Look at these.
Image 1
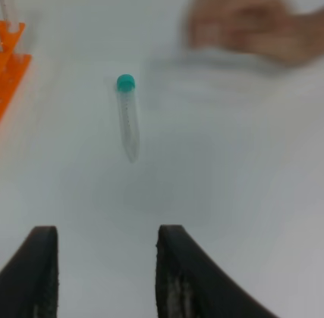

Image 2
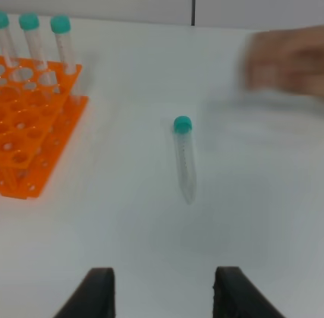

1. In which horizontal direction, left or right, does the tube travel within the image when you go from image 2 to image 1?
Left.
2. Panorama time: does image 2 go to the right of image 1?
No.
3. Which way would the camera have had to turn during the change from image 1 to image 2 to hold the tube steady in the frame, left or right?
Right.
